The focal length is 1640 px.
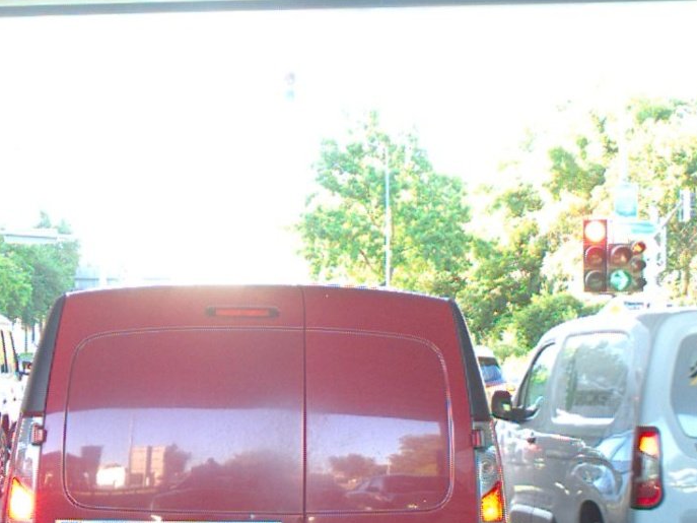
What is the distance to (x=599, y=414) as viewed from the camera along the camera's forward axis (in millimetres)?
9507

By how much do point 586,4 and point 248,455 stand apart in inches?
575

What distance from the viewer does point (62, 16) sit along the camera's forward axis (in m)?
19.1

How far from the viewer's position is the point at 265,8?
19.1 meters

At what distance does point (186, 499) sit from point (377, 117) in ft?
236

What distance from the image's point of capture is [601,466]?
919cm

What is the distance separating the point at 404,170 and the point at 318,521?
235ft

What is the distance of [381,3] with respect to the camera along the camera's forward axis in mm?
19057

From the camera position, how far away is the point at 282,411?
5068mm

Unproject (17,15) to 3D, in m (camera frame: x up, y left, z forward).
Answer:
(2.75, 3.88, 19.28)

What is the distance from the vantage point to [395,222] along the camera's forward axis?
7471cm

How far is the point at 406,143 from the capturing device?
74.0 meters

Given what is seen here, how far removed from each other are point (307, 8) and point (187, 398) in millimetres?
14284

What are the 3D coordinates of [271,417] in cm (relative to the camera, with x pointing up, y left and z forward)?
(-46, 24, 504)

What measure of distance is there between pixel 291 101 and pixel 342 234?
46101mm

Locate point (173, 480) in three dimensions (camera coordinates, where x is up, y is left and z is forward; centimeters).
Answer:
(-64, 54, 501)

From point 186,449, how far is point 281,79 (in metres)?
21.6

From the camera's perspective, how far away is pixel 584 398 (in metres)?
9.87
